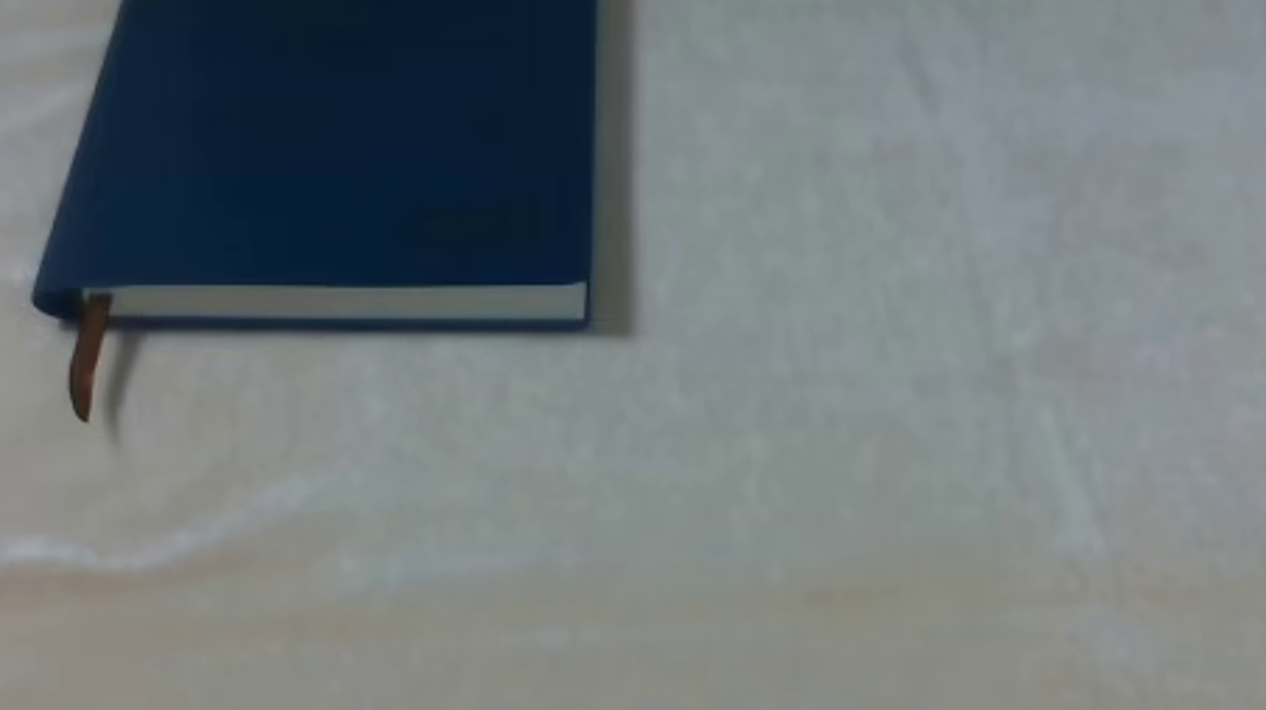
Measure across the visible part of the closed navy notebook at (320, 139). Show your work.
Actual span ≈ 15.6 cm
Opposite edges: (80, 143), (597, 135)
Span in pixels = √((597 - 80)² + (143 - 135)²) = 517 px
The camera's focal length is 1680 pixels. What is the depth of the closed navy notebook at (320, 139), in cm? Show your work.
Distance = focal length × actual span / span in pixels = 1680 × 15.6 / 517 = 50.7 cm
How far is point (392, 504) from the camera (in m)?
0.454
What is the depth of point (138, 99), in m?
0.526
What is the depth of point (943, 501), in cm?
45.9
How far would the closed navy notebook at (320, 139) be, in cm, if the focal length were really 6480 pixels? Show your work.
Distance = focal length × actual span / span in pixels = 6480 × 15.6 / 517 = 195.5 cm
